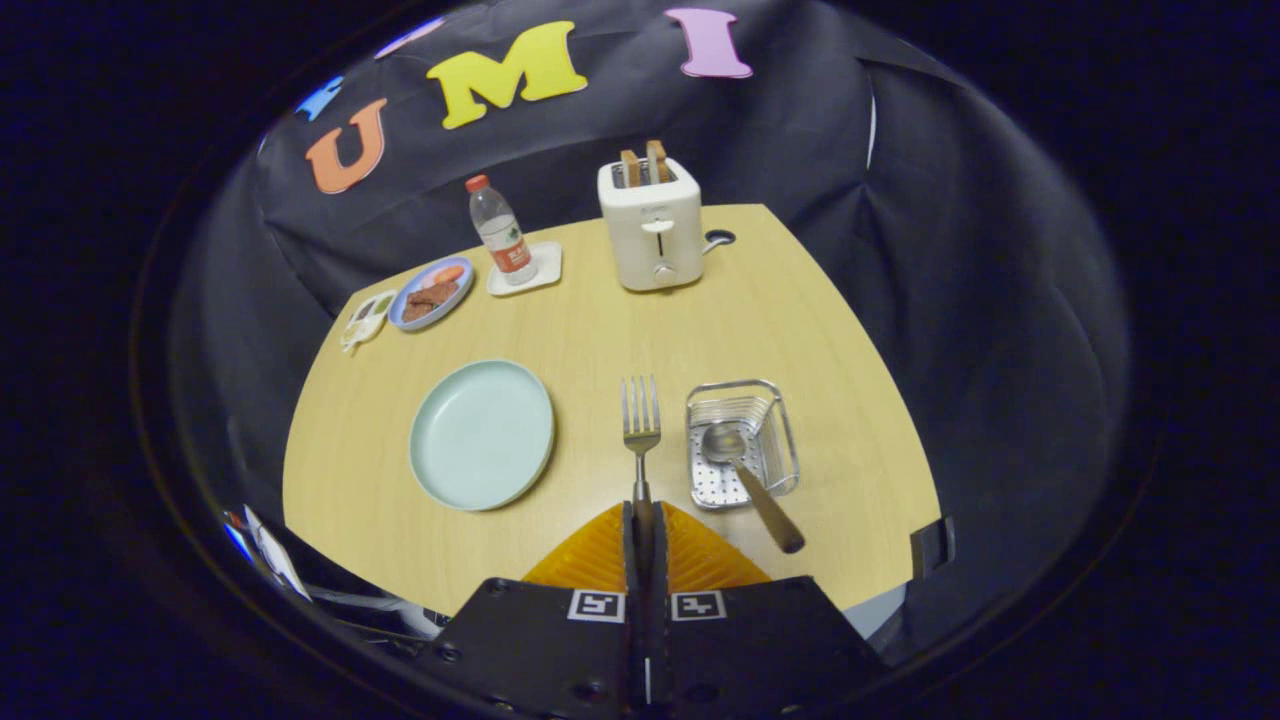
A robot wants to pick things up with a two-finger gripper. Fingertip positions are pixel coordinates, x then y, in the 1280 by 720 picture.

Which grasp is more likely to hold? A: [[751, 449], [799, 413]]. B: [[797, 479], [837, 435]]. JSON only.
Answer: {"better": "A", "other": "finger_hits_object"}

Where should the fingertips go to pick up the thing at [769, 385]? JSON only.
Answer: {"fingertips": [[704, 375], [749, 420]]}

